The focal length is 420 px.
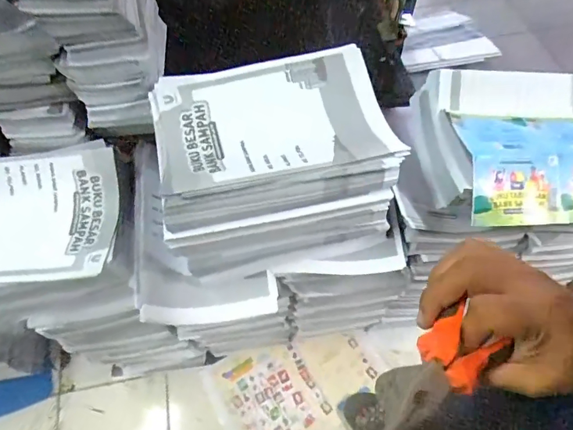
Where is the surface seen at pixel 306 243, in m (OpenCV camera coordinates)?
(0.032, 0.045, 0.671)

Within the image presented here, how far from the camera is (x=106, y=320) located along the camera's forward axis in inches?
32.00

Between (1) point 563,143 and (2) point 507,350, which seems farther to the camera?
(1) point 563,143

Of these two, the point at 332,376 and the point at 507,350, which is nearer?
the point at 507,350

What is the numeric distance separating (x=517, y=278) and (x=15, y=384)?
1.375 metres

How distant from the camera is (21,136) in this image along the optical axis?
2.301ft

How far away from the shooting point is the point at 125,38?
1.953ft

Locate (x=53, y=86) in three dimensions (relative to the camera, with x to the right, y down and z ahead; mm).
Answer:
(-360, -198, 656)

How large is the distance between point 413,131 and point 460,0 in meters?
1.627

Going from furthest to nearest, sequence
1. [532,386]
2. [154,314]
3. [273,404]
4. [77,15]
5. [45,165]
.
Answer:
[273,404] > [45,165] > [154,314] > [77,15] > [532,386]

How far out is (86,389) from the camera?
1194 millimetres

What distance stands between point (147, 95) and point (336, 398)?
93.5 centimetres

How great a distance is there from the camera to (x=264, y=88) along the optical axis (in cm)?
68.0

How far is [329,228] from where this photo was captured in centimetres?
64.6

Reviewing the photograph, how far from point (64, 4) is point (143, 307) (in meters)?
0.421

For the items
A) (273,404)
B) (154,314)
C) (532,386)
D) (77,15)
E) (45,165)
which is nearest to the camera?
(532,386)

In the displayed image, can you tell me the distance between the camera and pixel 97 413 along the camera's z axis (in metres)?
1.165

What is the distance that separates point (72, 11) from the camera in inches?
21.89

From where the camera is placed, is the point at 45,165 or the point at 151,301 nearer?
the point at 151,301

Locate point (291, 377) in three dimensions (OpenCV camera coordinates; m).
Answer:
(0.014, 0.461, 1.202)

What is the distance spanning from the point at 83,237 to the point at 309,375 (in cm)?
77.8

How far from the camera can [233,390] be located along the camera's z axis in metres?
1.182

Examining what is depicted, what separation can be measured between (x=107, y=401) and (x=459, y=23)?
1.423 m
